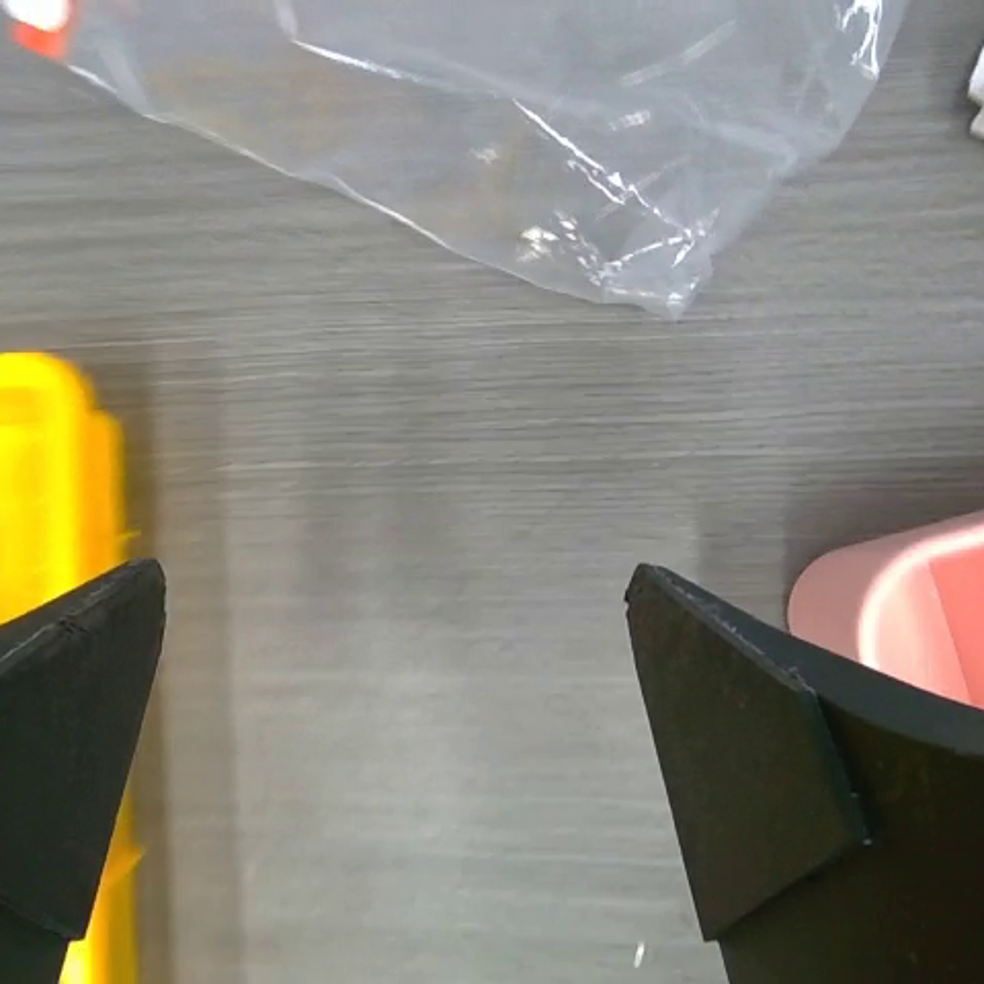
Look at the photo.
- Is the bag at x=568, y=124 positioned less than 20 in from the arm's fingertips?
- Yes.
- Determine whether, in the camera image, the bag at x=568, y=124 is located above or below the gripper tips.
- Above.
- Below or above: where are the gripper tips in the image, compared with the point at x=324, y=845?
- Above.
